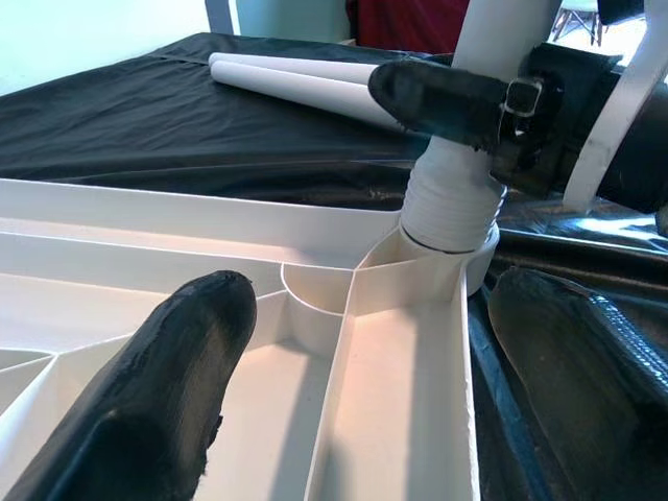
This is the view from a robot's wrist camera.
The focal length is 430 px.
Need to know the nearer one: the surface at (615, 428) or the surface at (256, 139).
The surface at (615, 428)
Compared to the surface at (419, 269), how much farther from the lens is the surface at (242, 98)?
Approx. 285 mm
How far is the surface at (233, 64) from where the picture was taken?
Approx. 529 mm
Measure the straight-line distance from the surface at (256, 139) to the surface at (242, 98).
Approx. 122 mm
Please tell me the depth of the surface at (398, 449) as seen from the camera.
Approx. 176 mm
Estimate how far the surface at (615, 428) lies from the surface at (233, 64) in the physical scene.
Approx. 559 mm
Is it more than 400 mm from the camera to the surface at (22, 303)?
No
